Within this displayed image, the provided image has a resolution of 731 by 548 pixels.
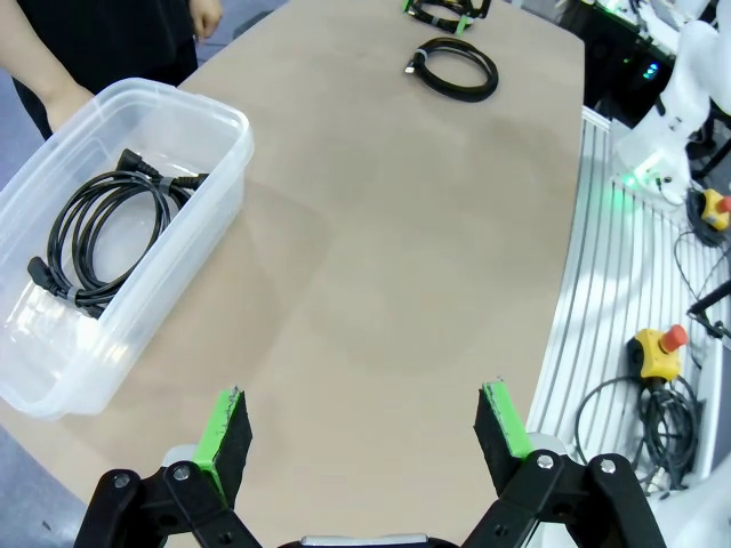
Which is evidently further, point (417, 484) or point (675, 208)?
point (675, 208)

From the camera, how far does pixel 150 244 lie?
376 mm

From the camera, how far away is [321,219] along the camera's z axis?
1.501 ft

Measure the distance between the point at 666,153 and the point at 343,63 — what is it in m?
0.704

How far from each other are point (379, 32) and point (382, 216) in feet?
1.352

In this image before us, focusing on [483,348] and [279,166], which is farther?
[279,166]

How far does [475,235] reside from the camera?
1.564ft

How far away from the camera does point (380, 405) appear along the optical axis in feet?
1.235

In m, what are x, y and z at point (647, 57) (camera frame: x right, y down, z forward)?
(1.766, -1.399, 1.876)

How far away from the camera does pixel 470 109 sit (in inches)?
22.88

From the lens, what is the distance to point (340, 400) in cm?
37.4

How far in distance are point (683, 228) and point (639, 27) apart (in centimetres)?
117.8

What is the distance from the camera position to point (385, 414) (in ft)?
1.227

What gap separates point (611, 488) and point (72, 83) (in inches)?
30.35

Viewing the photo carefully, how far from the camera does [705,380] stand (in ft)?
1.841

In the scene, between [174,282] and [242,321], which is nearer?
[174,282]

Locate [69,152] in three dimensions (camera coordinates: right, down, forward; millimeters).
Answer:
(-320, -139, 351)
